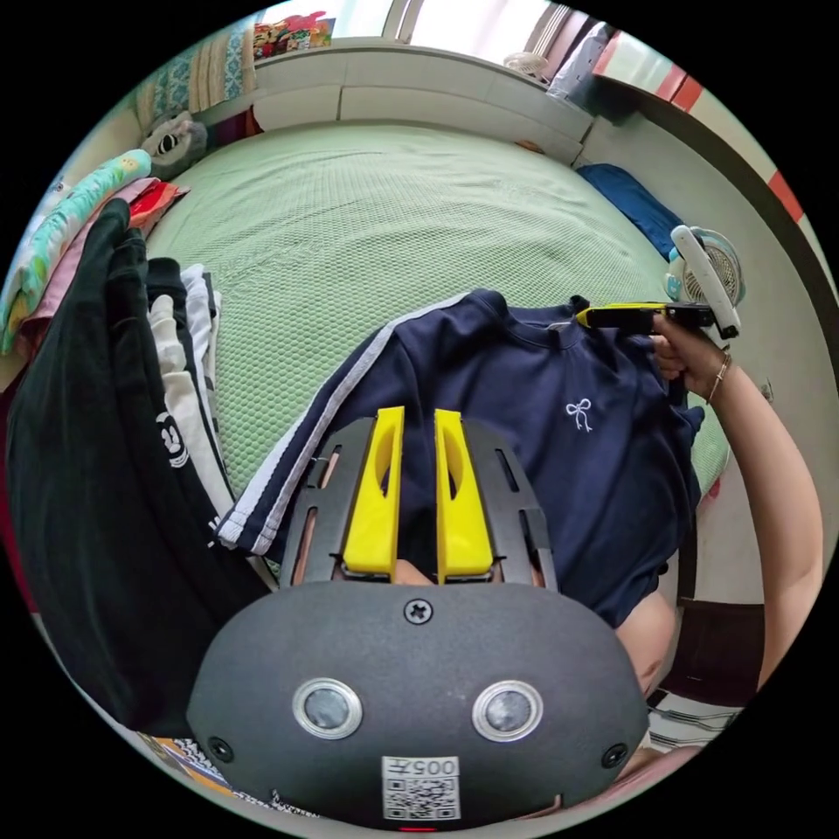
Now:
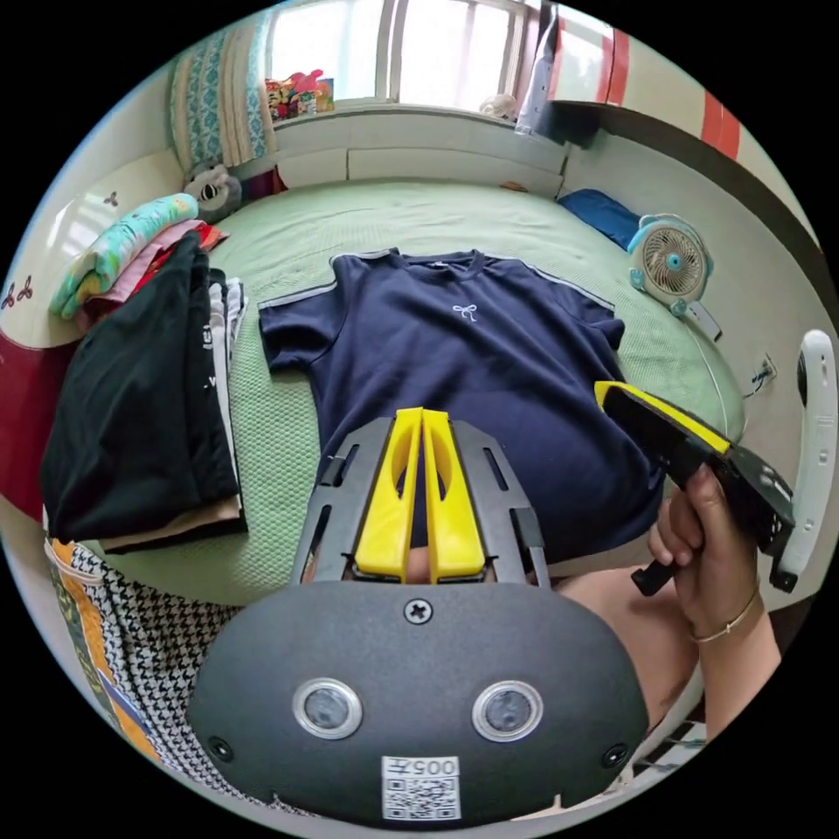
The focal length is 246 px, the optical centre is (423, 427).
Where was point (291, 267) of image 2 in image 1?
[284, 236]
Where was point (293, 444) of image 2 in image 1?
hidden
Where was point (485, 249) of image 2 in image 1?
[545, 235]
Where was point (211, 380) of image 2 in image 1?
[215, 525]
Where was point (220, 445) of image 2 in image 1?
hidden
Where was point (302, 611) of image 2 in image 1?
on the gripper
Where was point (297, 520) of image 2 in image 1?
hidden
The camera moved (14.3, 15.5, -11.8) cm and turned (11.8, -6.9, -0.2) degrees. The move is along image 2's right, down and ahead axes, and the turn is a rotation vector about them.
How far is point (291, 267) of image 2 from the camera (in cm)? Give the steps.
Same point in image 1: (284, 236)
Lens distortion: too large to triangulate
Depth by eye: about 46.7 cm
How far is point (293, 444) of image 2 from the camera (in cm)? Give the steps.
Same point in image 1: hidden, so can't triangulate
Depth by eye: about 30.5 cm
